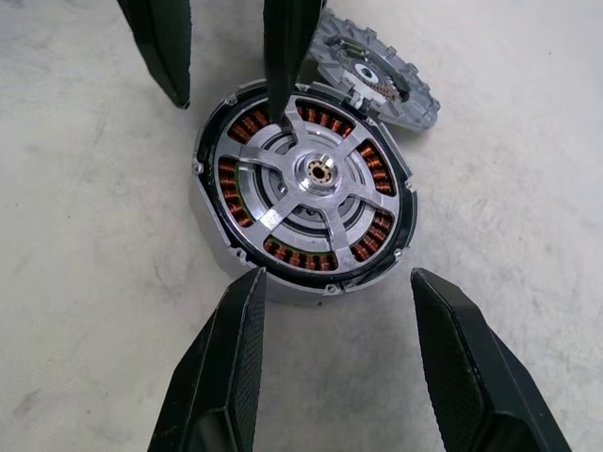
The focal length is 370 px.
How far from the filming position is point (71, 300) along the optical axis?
0.117m

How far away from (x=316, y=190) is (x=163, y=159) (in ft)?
0.206

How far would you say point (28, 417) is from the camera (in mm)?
103

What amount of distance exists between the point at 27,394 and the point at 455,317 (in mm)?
117

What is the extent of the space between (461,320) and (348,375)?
7.2cm

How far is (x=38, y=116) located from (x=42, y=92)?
0.47 inches

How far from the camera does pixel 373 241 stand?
145 mm

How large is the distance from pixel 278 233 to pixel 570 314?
0.541 feet

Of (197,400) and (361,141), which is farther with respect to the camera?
(361,141)

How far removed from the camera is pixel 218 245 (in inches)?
5.33

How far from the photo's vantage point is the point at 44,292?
11.6 cm

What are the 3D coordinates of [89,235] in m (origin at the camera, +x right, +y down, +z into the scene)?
(-0.072, 0.003, 0.127)

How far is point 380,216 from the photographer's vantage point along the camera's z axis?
0.499 ft

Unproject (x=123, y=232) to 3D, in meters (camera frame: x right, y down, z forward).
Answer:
(-0.062, 0.002, 0.131)

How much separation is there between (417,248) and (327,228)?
0.193 ft

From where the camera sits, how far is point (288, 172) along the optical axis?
14.0 centimetres

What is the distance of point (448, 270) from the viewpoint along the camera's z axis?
0.176 metres

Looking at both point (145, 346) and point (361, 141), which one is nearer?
point (145, 346)

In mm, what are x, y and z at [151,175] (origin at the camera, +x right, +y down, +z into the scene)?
(-57, -20, 144)

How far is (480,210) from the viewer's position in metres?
0.201

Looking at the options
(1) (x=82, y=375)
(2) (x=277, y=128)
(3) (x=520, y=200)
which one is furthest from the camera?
(3) (x=520, y=200)

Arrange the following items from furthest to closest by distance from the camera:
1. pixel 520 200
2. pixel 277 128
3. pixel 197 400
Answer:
pixel 520 200 > pixel 277 128 > pixel 197 400

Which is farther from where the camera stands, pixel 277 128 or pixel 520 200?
pixel 520 200
